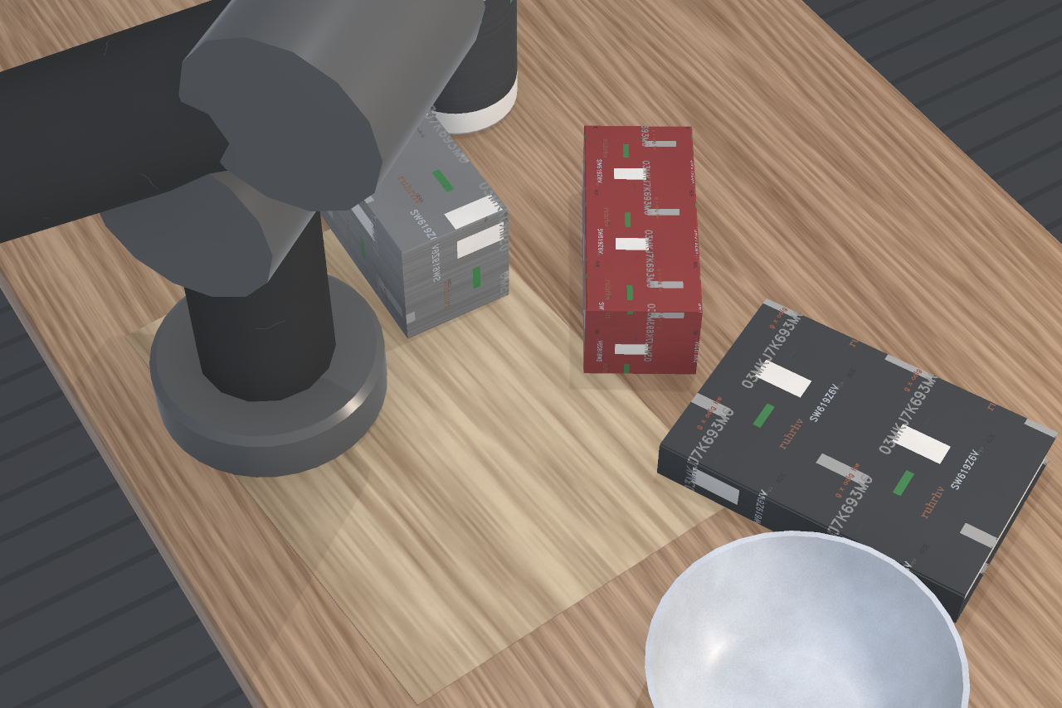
Kindly provide the distance between the box @ (640,251) and the book @ (857,450). In centimeters, please. No need to be exact. Digits only.
16
Work out how far the surface at (19,417) is from the surface at (1018,49). In centimeters, please. No need to be exact. Digits only.
125
Please identify which of the surface at (1018,49) and the box @ (640,251) is nearest the camera.
box @ (640,251)
I'm wondering how far the surface at (238,677) is from the surface at (743,645). In centimeters, please. No need to be exact. Digits only.
25
